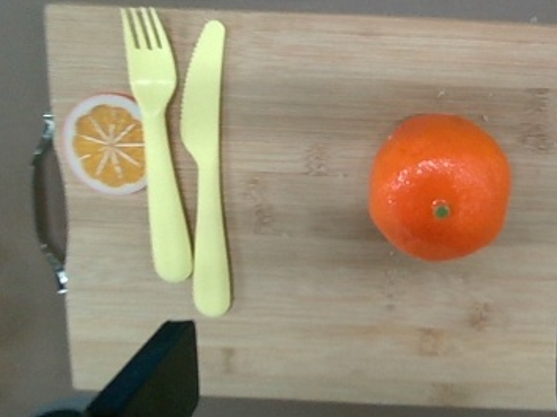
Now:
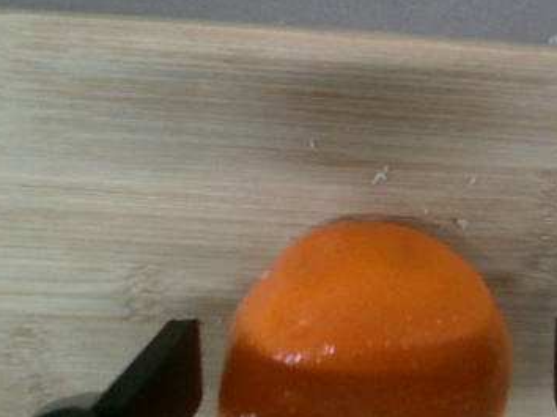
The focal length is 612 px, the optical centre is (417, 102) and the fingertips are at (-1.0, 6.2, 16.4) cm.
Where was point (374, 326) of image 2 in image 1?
[447, 153]
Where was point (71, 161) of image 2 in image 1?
[280, 89]
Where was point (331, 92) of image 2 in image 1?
[415, 49]
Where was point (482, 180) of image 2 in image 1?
[495, 94]
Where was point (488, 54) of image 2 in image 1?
[497, 27]
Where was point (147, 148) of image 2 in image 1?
[319, 81]
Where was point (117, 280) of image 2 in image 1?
[302, 153]
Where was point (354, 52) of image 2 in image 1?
[427, 28]
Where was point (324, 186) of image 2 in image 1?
[412, 99]
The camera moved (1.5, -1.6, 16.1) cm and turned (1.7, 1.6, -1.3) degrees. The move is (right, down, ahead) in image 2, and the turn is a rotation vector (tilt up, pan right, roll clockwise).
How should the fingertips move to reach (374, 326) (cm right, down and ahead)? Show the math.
Same point in image 1: (447, 153)
Lens distortion: small
Without the rotation = (447, 153) rotated by (-1.7, -1.6, 1.3) degrees = (429, 172)
Disparity in y = 172 - 326 = -154 px
Pixels from centre = 172 - 102 = 70 px
Depth = (focal length * move down - pixels from centre * move ahead) / disparity = (612 * (-1.6) - 70 * 16.1) / (-154) = (-979.2 - 1127) / (-154) = -2106.2 / (-154) = 13.7 cm
Right of the camera = (x - centre x) * depth / focal length = (374 - 417) * 13.7 / 612 = -1.0 cm
Down from the camera = (y - centre y) * depth / focal length = (326 - 102) * 13.7 / 612 = 5.0 cm
Offset = (right, down, depth) - fingertips = (-1.0, 5.0, 13.7) - (-1.0, 6.2, 16.4) = (0.0, -1.2, -2.7) cm
Between the fingers? maybe
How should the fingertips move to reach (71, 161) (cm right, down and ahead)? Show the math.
Same point in image 1: (280, 89)
Lens distortion: small
Without the rotation = (280, 89) rotated by (-1.7, -1.6, 1.3) degrees = (262, 104)
Disparity in x = 262 - 71 = 191 px
Pixels from centre = 262 - 417 = -155 px
Depth = (focal length * move right - pixels from centre * move ahead) / disparity = (612 * 1.5 - (-155) * 16.1) / 191 = (918 - (-2495.5)) / 191 = 3413.5 / 191 = 17.9 cm
Right of the camera = (x - centre x) * depth / focal length = (71 - 417) * 17.9 / 612 = -10.1 cm
Down from the camera = (y - centre y) * depth / focal length = (161 - 102) * 17.9 / 612 = 1.7 cm
Offset = (right, down, depth) - fingertips = (-10.1, 1.7, 17.9) - (-1.0, 6.2, 16.4) = (-9.1, -4.5, 1.5) cm
Between the fingers? no
